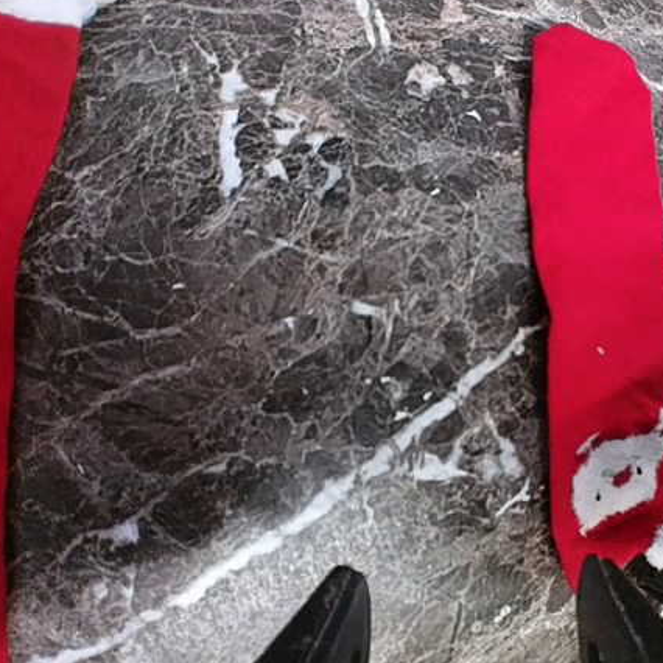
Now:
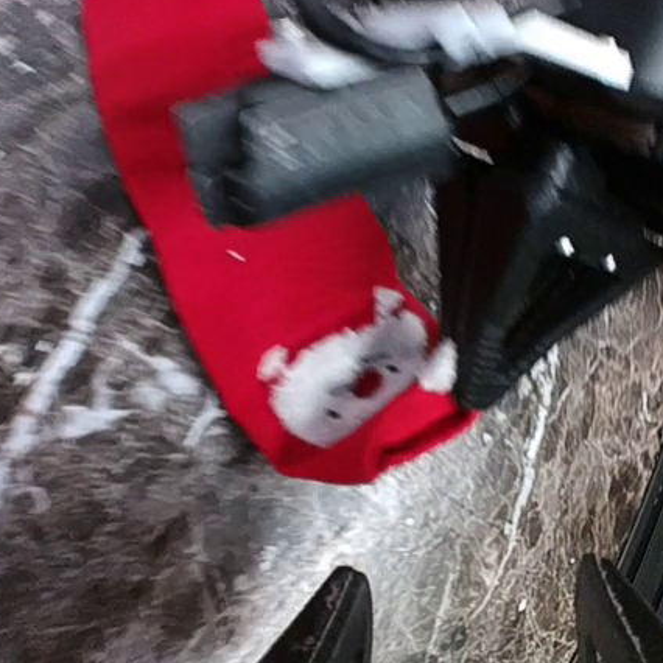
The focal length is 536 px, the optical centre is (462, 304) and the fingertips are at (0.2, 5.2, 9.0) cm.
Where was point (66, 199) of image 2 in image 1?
[483, 271]
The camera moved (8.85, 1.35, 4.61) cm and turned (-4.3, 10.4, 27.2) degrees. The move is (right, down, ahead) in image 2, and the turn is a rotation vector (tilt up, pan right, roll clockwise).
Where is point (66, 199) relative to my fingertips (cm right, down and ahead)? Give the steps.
Same point in image 1: (483, 271)
Lens distortion: too large to triangulate
Depth ≈ 13.1 cm
Right of the camera ≈ -12.1 cm
Down from the camera ≈ -3.2 cm
From the fingertips = (right, down, depth) - fingertips = (-12.1, -3.2, 13.1) - (0.2, 5.2, 9.0) = (-12.3, -8.4, 4.1) cm
Between the fingers? no
